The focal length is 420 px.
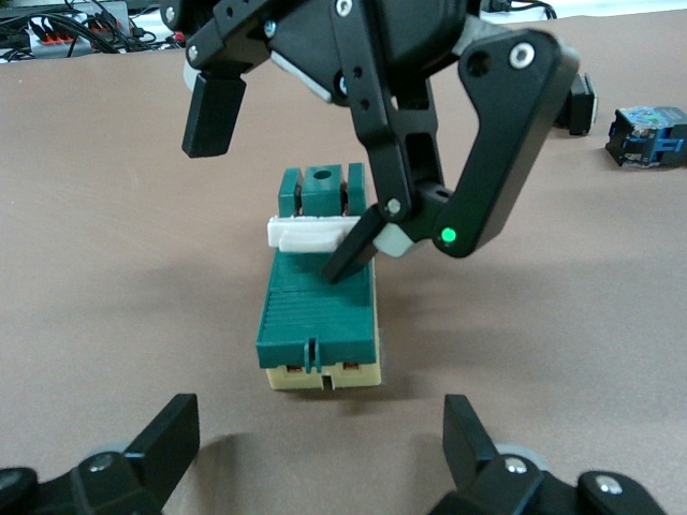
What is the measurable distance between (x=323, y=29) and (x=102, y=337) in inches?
6.47

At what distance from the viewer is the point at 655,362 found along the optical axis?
164 millimetres

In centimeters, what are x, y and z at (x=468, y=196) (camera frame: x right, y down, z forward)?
(3.5, -1.9, 11.8)

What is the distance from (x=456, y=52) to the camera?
115mm

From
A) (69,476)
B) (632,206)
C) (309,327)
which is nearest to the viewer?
(69,476)

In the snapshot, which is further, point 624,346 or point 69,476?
point 624,346

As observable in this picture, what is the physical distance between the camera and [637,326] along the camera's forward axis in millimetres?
178

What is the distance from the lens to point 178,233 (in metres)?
0.26

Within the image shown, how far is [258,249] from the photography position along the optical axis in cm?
23.7

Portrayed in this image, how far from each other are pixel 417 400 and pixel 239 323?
88 millimetres

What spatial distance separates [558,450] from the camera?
0.14m

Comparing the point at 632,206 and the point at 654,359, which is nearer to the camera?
the point at 654,359

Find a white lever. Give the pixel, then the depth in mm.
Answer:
(313, 230), 165 mm

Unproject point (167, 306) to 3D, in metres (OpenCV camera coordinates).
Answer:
(-0.089, 0.022, 0.206)

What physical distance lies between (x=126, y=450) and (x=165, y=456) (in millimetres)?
13

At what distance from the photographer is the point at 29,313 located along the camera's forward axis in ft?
0.68

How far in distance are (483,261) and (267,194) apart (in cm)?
15.0

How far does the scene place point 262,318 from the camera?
156 millimetres
